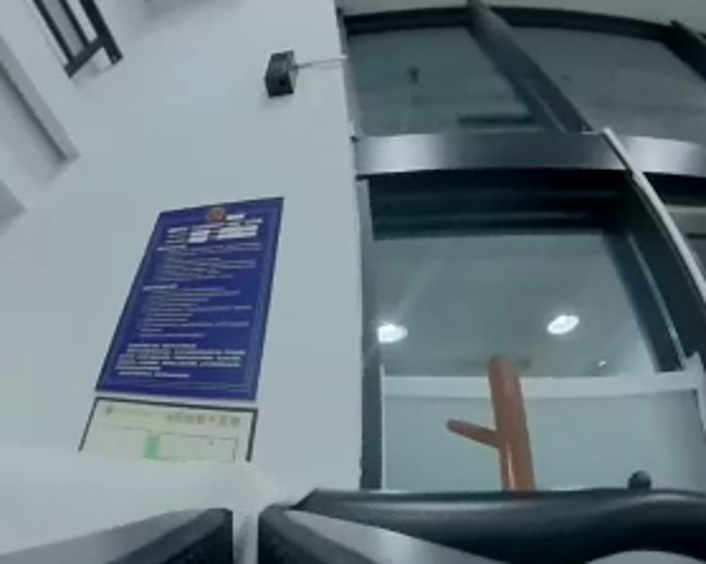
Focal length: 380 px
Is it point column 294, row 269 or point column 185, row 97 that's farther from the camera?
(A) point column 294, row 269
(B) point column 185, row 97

B

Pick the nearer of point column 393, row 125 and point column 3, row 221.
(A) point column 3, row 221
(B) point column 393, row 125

A

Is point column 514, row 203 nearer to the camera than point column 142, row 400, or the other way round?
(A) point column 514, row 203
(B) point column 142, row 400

B

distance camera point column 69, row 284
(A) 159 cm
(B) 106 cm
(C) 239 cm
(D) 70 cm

D

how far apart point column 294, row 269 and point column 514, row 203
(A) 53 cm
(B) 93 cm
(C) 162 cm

B

